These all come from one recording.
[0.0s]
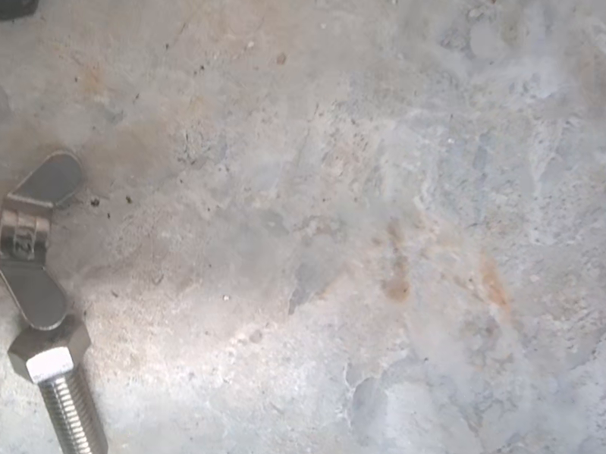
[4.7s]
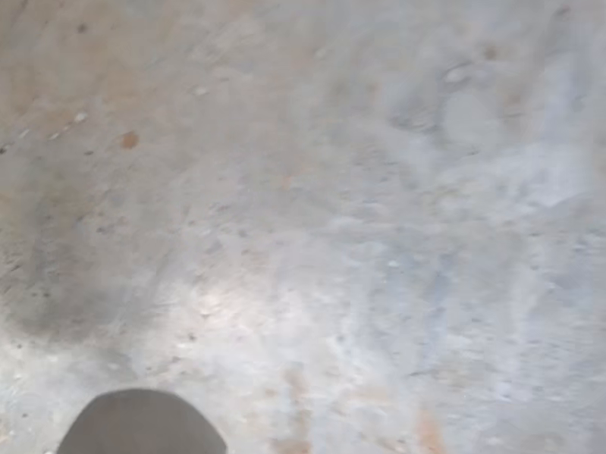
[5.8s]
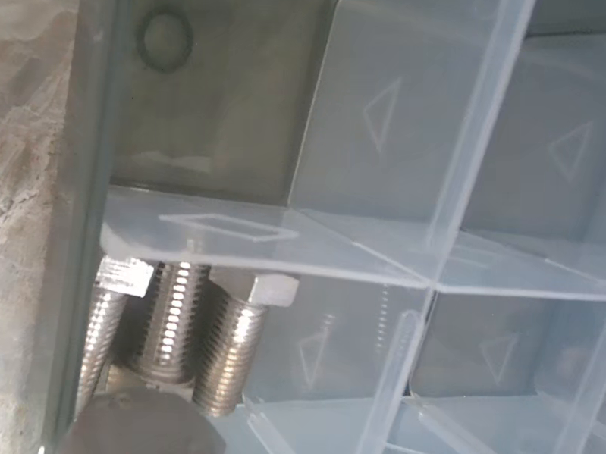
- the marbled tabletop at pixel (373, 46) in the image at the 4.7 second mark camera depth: 12.6 centimetres
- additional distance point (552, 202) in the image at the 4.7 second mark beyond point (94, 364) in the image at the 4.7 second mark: 3.4 centimetres
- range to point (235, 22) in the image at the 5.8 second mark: 14.0 centimetres
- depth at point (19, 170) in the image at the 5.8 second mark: 11.8 centimetres
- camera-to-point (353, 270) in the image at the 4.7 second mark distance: 14.3 centimetres
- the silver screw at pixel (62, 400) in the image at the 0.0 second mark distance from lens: 15.9 centimetres
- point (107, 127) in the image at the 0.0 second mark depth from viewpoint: 16.2 centimetres
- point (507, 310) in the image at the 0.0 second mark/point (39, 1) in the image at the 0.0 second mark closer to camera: point (39, 1) in the image at the 0.0 second mark
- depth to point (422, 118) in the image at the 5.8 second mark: 12.8 centimetres
